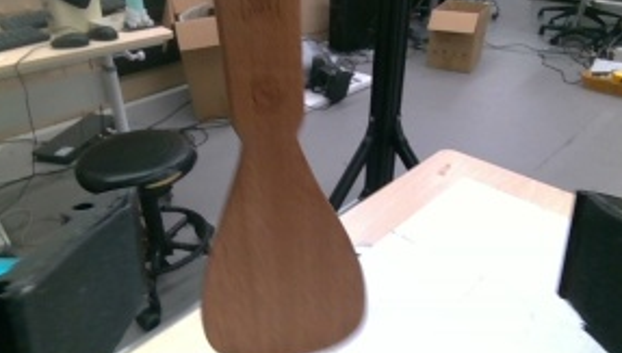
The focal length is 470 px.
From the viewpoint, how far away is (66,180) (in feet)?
6.39

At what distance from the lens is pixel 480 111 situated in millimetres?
2574

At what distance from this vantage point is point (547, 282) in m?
0.56

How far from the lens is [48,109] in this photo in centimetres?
178.9

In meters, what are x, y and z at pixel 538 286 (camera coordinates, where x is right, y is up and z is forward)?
(0.268, -0.131, 0.554)

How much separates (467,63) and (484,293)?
278.6 centimetres

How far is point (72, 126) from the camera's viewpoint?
2.31 meters

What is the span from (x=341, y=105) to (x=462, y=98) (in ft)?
2.35

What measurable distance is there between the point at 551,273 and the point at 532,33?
3865 mm

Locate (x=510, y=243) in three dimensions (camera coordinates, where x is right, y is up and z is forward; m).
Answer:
(0.264, -0.089, 0.623)

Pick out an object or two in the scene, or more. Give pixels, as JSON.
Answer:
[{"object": "spatula blade", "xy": [282, 260]}]

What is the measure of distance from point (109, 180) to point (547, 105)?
238.1 centimetres

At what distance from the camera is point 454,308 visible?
52.4cm

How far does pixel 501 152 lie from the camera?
2.18 m

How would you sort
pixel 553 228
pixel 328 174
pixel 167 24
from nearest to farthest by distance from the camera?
pixel 553 228
pixel 328 174
pixel 167 24

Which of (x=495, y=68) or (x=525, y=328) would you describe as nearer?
(x=525, y=328)

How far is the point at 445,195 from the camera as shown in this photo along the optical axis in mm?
720

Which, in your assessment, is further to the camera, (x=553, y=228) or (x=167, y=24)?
(x=167, y=24)
